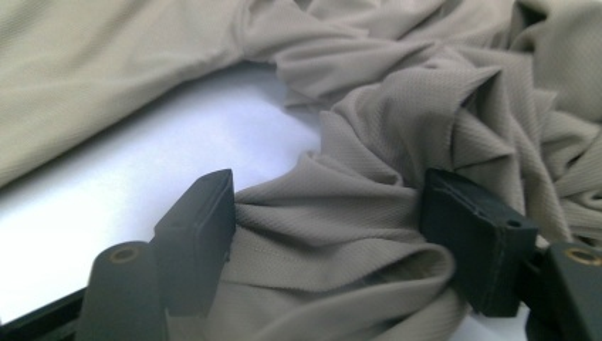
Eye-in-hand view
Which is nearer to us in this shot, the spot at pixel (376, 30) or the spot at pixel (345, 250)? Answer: the spot at pixel (345, 250)
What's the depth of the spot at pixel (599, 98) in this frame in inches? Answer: 3.3 inches
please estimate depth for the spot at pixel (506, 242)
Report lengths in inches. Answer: 2.5 inches
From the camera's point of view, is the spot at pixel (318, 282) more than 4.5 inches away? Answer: no
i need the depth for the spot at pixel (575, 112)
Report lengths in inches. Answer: 3.5 inches
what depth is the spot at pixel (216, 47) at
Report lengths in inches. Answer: 5.4 inches
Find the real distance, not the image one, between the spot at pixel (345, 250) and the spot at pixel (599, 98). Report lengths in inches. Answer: 3.2 inches
